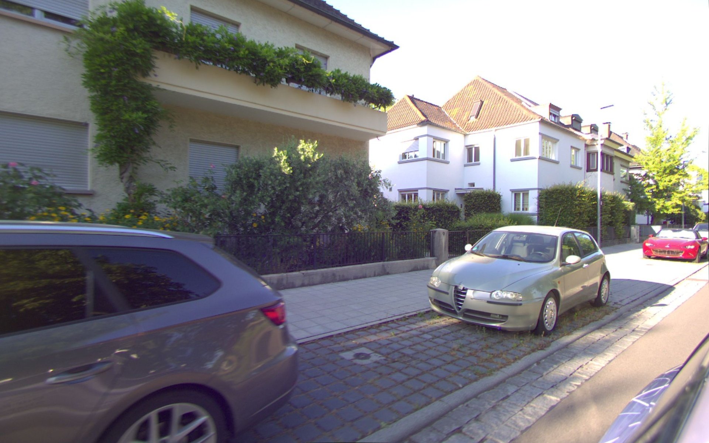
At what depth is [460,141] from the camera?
79.4 ft

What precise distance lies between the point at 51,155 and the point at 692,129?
40.4 m

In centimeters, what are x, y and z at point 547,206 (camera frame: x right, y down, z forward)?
(967, -52, 1797)

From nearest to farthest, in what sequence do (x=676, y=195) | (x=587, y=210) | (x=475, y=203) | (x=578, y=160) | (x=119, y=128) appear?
(x=119, y=128), (x=587, y=210), (x=475, y=203), (x=578, y=160), (x=676, y=195)

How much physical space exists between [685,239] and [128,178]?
1867 centimetres

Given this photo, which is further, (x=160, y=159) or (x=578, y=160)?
(x=578, y=160)

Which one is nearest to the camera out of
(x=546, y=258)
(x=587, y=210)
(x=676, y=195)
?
(x=546, y=258)

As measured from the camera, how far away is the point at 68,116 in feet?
23.6

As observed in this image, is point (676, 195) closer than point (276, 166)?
No

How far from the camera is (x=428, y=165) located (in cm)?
2202

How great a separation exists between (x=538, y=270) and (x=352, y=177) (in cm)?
530

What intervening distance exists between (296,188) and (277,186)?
1.35 feet

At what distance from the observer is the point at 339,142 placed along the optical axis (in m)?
11.7

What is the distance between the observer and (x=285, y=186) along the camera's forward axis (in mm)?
7839

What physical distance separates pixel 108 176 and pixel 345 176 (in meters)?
5.28

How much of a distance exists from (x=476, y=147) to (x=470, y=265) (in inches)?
934

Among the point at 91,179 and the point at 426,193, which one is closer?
the point at 91,179

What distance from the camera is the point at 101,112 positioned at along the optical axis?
22.6 ft

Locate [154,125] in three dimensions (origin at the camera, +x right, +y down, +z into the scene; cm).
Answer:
(-387, -175, 727)

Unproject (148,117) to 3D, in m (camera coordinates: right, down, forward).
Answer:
(-3.96, -1.89, 7.22)

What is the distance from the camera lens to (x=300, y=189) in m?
7.54

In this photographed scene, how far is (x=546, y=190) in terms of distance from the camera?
59.3ft

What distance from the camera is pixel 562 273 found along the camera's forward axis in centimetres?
513
